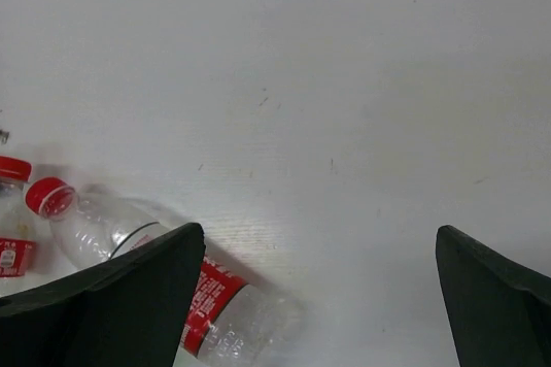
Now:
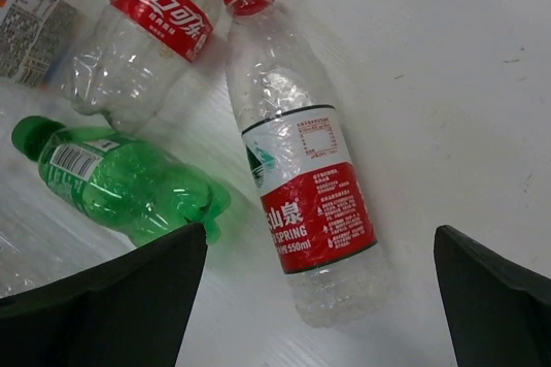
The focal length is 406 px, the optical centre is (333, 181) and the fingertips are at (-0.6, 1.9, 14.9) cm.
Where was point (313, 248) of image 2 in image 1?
[194, 323]
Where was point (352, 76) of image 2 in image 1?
[169, 191]
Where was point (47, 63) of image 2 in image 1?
out of view
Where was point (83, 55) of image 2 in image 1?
out of view
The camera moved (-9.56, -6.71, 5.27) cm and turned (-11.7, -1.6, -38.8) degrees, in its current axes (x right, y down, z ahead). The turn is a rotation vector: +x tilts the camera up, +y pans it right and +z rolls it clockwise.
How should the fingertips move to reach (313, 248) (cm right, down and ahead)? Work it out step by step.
Match in image 1: (194, 323)
Lens distortion: small
Without the rotation = (194, 323) rotated by (11.7, 1.6, 38.8) degrees = (179, 131)
Shift in x = 179 - 313 = -134 px
Pixels from centre = 179 - 333 = -154 px
Depth = (focal length * move right - pixels from centre * move ahead) / shift = (406 * (-9.56) - (-154) * 5.27) / (-134) = (-3881.36 - (-811.58)) / (-134) = -3069.78 / (-134) = 22.9 cm
Right of the camera = (x - centre x) * depth / focal length = (313 - 333) * 22.9 / 406 = -1.1 cm
Down from the camera = (y - centre y) * depth / focal length = (248 - 181) * 22.9 / 406 = 3.8 cm
Offset = (right, down, depth) - fingertips = (-1.1, 3.8, 22.9) - (-0.6, 1.9, 14.9) = (-0.5, 1.9, 8.0) cm
Between the fingers? no
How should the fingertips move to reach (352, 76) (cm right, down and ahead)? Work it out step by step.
Match in image 1: (169, 191)
Lens distortion: small
Without the rotation = (169, 191) rotated by (11.7, 1.6, 38.8) degrees = (233, 8)
Shift in x = 233 - 352 = -119 px
Pixels from centre = 233 - 333 = -100 px
Depth = (focal length * move right - pixels from centre * move ahead) / shift = (406 * (-9.56) - (-100) * 5.27) / (-119) = (-3881.36 - (-527)) / (-119) = -3354.36 / (-119) = 28.2 cm
Right of the camera = (x - centre x) * depth / focal length = (352 - 333) * 28.2 / 406 = 1.3 cm
Down from the camera = (y - centre y) * depth / focal length = (76 - 181) * 28.2 / 406 = -7.3 cm
Offset = (right, down, depth) - fingertips = (1.3, -7.3, 28.2) - (-0.6, 1.9, 14.9) = (1.9, -9.2, 13.3) cm
Between the fingers? no
